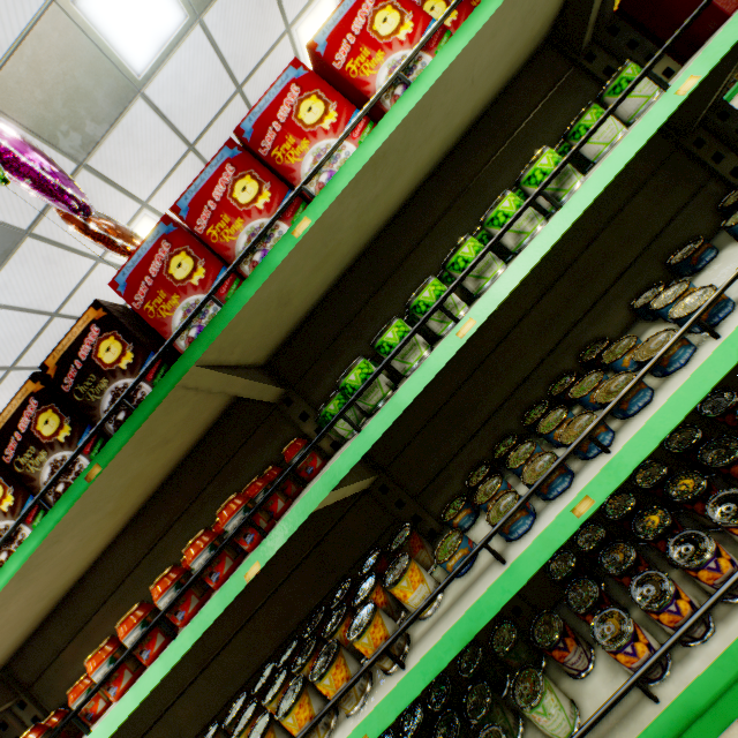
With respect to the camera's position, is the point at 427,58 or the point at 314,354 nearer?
the point at 427,58

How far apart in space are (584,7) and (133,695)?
2991 millimetres

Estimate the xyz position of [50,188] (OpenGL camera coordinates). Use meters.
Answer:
(-1.54, 0.87, -1.78)

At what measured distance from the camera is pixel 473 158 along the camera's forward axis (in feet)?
5.58

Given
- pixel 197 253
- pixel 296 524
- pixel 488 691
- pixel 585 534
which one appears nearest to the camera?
pixel 296 524

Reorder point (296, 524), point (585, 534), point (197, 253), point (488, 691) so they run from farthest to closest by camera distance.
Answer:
point (585, 534) > point (488, 691) > point (197, 253) > point (296, 524)

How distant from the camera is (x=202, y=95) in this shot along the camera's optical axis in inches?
160

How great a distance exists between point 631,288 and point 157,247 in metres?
1.93

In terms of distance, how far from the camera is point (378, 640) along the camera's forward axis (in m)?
1.20

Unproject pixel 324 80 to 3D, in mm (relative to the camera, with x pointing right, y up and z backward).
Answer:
(-159, 1032, -1318)

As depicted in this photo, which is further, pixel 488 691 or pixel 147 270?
pixel 488 691

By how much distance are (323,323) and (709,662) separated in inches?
69.0

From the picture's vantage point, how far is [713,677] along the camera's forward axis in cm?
106

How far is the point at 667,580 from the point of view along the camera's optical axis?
1.17 m

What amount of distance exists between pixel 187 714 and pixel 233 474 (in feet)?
3.96

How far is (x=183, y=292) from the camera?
125 cm

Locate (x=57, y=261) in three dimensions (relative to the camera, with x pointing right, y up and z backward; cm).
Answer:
(-346, 120, -410)

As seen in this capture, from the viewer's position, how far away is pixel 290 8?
13.7 feet

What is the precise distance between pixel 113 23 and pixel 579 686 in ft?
17.0

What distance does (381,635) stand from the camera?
1.21 metres

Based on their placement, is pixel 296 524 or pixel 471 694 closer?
pixel 296 524

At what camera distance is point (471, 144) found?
1.70m

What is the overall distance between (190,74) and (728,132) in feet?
14.8
